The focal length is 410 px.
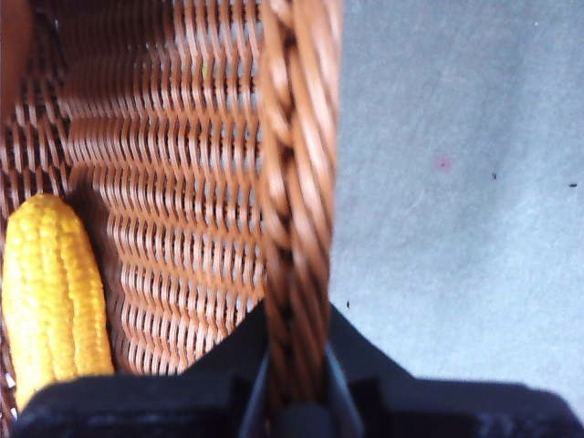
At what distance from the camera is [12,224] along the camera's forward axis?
19.8cm

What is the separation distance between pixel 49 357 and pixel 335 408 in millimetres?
173

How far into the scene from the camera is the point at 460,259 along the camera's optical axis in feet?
1.047

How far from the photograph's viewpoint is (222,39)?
16.9cm

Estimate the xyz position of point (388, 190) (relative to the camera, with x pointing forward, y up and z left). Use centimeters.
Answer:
(32.7, 2.2, -7.1)

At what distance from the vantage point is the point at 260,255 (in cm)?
17.2

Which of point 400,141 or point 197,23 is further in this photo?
point 400,141

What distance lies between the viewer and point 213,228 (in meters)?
0.181

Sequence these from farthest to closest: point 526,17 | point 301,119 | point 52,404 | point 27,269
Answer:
1. point 526,17
2. point 27,269
3. point 301,119
4. point 52,404

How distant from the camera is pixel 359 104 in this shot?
0.328 m

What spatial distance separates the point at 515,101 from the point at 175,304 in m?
0.274

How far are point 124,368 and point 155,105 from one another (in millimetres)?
134

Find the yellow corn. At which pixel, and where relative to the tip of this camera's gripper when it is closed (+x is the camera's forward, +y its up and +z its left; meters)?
[50, 292], offset (0.063, -0.010, 0.118)

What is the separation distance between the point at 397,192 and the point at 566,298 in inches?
5.69

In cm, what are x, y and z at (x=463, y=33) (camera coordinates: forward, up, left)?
(30.8, 13.8, -12.2)

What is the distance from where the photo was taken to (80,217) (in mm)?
221

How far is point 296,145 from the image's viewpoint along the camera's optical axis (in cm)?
8.4

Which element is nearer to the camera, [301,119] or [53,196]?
[301,119]
